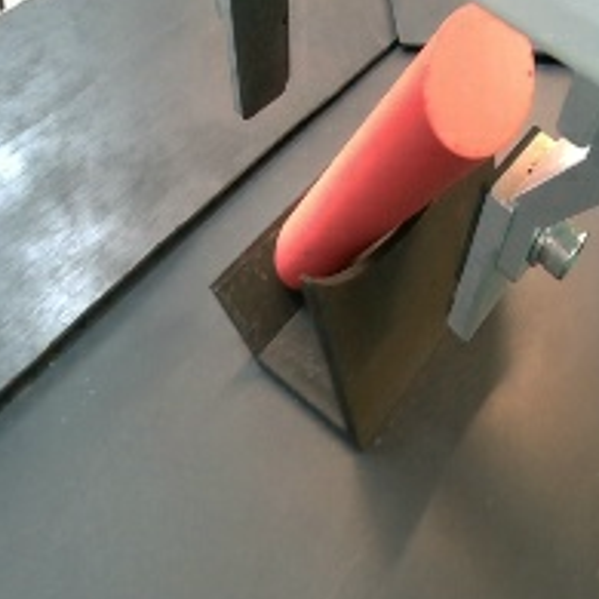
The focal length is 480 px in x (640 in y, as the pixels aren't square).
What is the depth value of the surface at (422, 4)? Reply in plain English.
Approximately 458 mm.
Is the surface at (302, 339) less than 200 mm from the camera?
no
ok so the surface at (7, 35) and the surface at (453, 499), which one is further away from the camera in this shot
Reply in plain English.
the surface at (7, 35)
